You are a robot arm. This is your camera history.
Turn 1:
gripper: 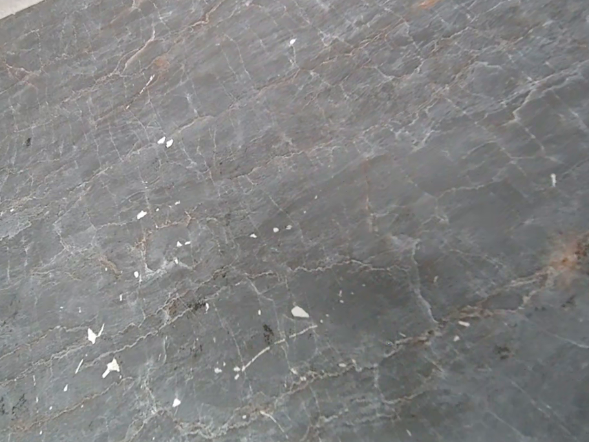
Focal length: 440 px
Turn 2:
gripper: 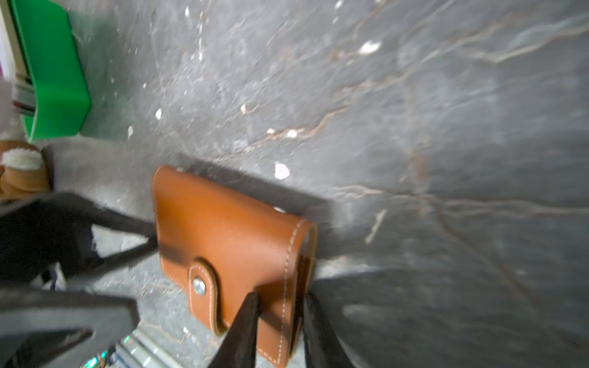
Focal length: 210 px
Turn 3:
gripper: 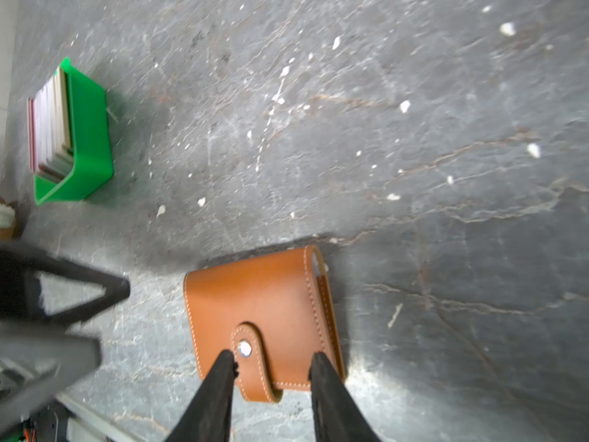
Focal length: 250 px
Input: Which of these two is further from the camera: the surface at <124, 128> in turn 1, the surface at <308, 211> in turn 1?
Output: the surface at <124, 128> in turn 1
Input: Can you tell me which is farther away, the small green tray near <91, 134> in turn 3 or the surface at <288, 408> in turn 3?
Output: the small green tray near <91, 134> in turn 3
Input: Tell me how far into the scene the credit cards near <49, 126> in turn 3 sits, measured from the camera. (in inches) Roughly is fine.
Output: 9in
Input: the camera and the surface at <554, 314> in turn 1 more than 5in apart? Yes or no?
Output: yes
